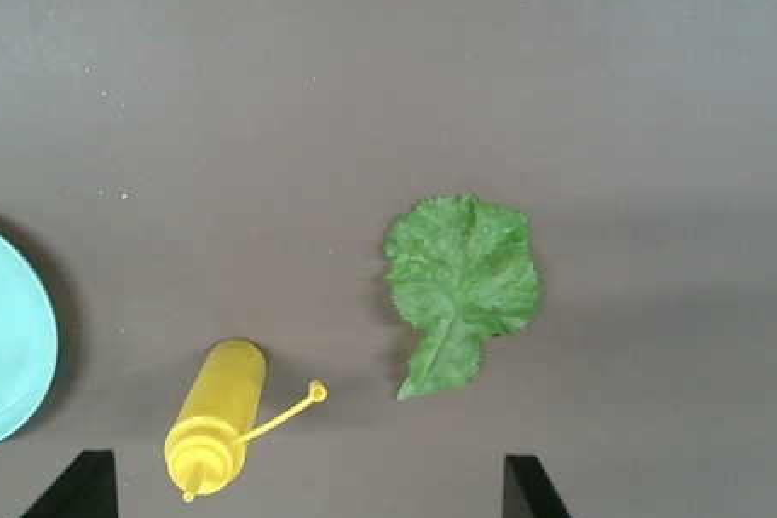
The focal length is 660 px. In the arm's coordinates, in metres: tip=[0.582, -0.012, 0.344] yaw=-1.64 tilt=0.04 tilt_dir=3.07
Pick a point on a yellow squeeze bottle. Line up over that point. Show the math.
Yellow squeeze bottle: at (210, 435)
Going straight down, the gripper lands at: (341, 235)
Error right in the picture ≈ -0.075 m
Error up in the picture ≈ -0.092 m
Picture right, in the arm's axes = (cos(yaw), sin(yaw)) = (cos(-1.64), sin(-1.64)) = (-0.069, -0.998)
Picture up, in the arm's axes = (-sin(yaw), cos(yaw)) = (0.998, -0.069)
Move = error right × picture right + error up × picture up = -0.075 × (-0.069, -0.998) + (-0.092) × (0.998, -0.069) = (-0.087, 0.081) m
Goal = tip + move = (0.582, -0.012) + (-0.087, 0.081) = (0.495, 0.069) m
Distance to move = √((-0.087)² + 0.081²) = 0.119 m
Lined up already (within 0.02 m)? 0.119 ≥ 0.02, so no
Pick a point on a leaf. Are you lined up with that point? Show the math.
Leaf: at (464, 278)
Going straight down, the gripper lands at: (341, 235)
Error right in the picture ≈ 0.092 m
Error up in the picture ≈ -0.032 m
Picture right, in the arm's axes = (cos(yaw), sin(yaw)) = (cos(-1.64), sin(-1.64)) = (-0.069, -0.998)
Picture up, in the arm's axes = (-sin(yaw), cos(yaw)) = (0.998, -0.069)
Move = error right × picture right + error up × picture up = 0.092 × (-0.069, -0.998) + (-0.032) × (0.998, -0.069) = (-0.038, -0.090) m
Goal = tip + move = (0.582, -0.012) + (-0.038, -0.090) = (0.544, -0.102) m
Distance to move = √((-0.038)² + (-0.090)²) = 0.098 m
Lined up (within 0.02 m)? 0.098 ≥ 0.02, so no
